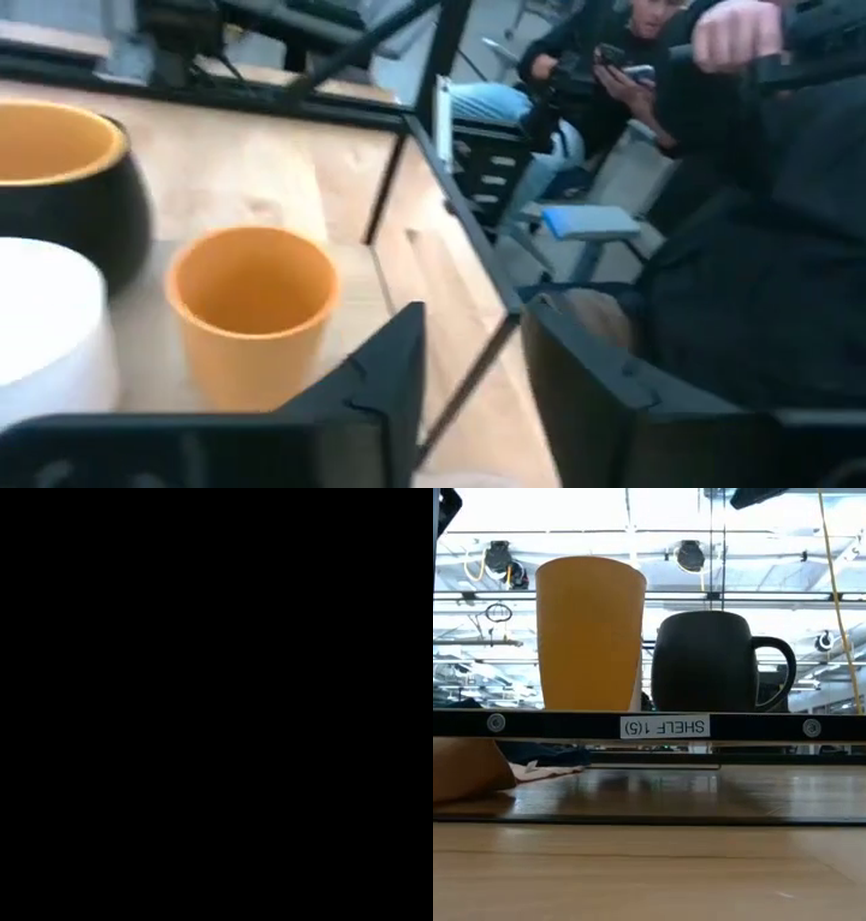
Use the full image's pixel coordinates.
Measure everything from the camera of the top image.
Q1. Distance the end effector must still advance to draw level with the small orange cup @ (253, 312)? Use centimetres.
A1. 13.8 centimetres

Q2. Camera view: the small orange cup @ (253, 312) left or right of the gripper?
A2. left

